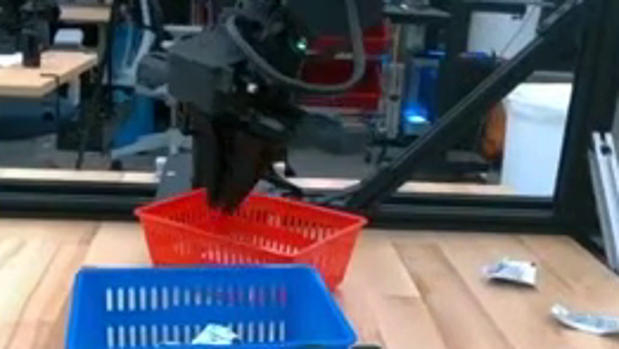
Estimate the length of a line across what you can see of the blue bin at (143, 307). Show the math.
True size: about 15.6 cm
Edge pixels: (67, 342), (354, 337)
Size in pixels = sqrt((354 - 67)^2 + (342 - 337)^2) = 287 px
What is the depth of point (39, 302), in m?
0.576
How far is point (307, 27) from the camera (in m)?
0.468
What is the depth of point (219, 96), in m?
0.507
